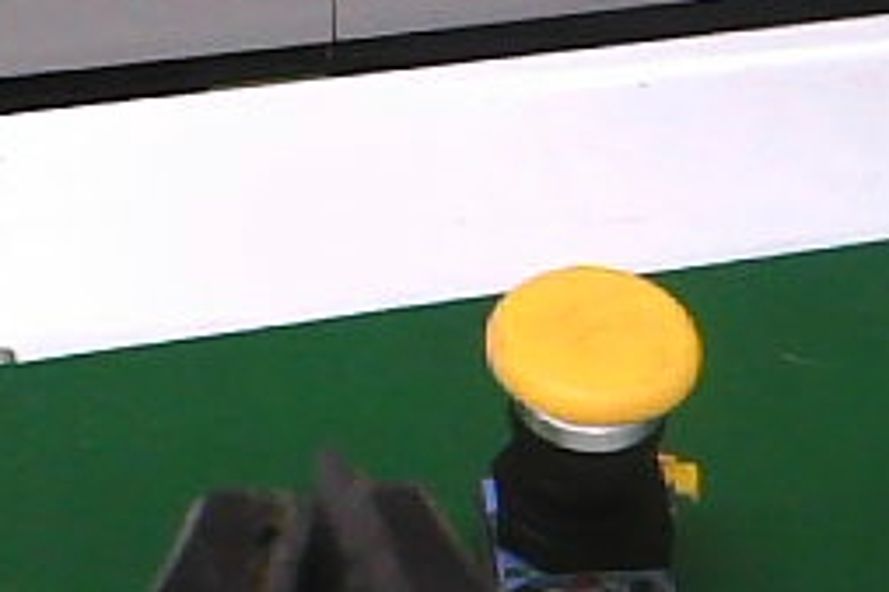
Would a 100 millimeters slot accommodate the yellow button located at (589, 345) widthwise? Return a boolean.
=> true
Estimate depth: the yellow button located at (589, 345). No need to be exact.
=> 322 millimeters
